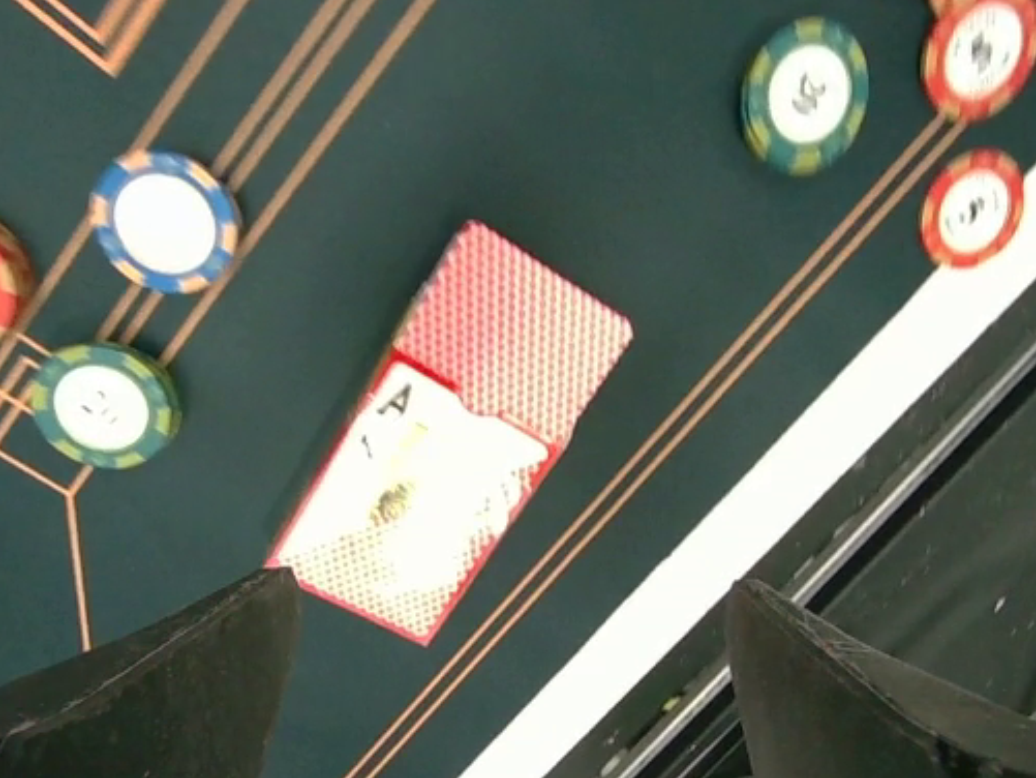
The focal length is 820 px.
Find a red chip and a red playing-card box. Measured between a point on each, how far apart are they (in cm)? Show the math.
Red chip: pixel (974, 201), depth ≈ 28.4 cm
Red playing-card box: pixel (501, 356), depth ≈ 26.3 cm
Offset across the image ≈ 17.6 cm
Depth offset = 28.4 - 26.3 = 2.1 cm
Total distance = √(offset across the image² + depth offset²) = √(17.6² + 2.1²) = 17.7 cm
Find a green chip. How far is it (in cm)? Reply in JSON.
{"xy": [809, 79], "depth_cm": 25.1}
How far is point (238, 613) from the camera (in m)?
0.125
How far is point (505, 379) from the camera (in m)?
0.266
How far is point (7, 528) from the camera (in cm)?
27.9
